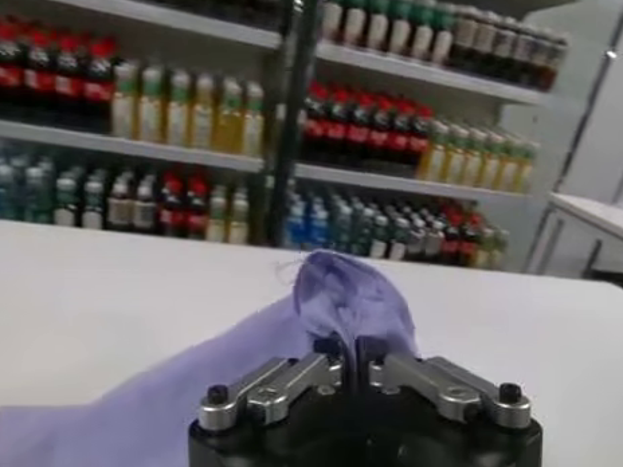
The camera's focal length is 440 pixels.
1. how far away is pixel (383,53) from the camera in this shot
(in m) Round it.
1.3
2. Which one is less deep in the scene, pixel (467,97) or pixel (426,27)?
pixel (426,27)
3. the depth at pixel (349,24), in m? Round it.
1.3
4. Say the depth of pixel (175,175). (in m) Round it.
1.4
